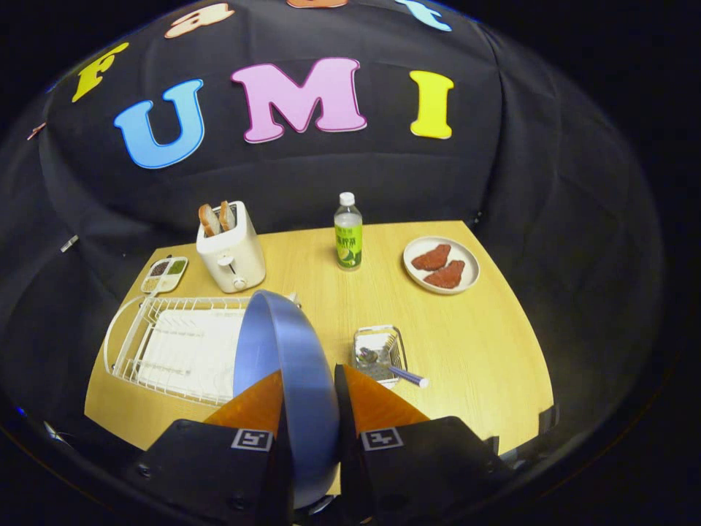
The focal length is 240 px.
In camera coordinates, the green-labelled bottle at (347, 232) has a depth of 19.3 inches.
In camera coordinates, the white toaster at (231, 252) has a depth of 17.6 inches.
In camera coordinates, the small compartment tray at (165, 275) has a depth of 22.1 inches.
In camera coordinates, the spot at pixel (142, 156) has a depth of 17.6 inches.
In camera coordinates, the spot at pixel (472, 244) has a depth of 25.6 inches.
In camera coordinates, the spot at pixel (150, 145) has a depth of 17.1 inches.
